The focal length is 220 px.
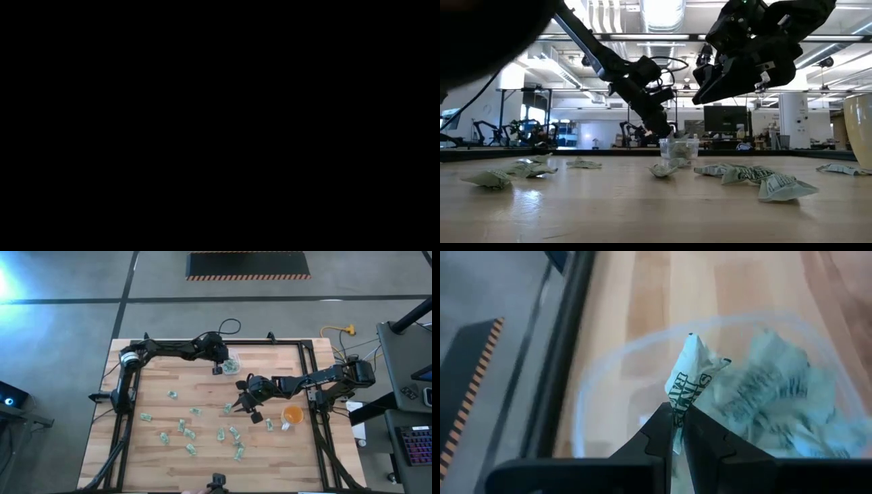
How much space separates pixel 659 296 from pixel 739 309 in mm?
77

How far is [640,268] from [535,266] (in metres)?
2.212

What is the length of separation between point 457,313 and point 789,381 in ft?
9.001

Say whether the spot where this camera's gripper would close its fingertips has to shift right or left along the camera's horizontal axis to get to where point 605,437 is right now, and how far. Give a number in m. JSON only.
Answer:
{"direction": "left", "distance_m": 0.052}

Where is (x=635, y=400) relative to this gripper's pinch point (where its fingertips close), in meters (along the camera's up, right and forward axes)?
(-0.002, -0.028, 0.068)

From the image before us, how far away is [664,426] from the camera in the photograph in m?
0.078

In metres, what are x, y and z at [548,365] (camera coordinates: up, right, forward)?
(0.008, -0.098, 0.196)

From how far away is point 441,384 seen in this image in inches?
63.04

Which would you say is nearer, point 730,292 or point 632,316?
point 730,292

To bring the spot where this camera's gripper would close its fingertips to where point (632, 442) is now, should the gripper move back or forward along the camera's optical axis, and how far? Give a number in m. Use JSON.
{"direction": "back", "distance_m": 0.042}

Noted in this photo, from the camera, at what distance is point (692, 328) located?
190mm

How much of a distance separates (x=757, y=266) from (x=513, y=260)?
262.1 cm

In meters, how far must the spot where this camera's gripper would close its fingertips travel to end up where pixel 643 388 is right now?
0.075

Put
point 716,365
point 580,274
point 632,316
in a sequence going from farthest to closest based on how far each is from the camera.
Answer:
point 580,274 > point 632,316 > point 716,365

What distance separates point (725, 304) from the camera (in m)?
0.191

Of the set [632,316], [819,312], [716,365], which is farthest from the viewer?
[632,316]

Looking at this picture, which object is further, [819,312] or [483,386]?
[483,386]

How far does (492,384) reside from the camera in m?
1.492

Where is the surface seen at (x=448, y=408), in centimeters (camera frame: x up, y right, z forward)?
(-23.1, -142.6, 147.3)

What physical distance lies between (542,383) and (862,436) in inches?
9.04

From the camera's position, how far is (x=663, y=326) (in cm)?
20.0

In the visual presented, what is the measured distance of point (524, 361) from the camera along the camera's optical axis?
1504 millimetres

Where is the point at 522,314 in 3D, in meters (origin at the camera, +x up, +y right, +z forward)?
(0.477, -1.082, 1.724)

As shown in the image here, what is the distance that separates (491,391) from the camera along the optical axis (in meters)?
1.465

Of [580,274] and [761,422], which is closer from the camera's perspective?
[761,422]

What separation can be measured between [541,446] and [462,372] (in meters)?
1.966

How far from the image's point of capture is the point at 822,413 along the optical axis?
12.8 centimetres
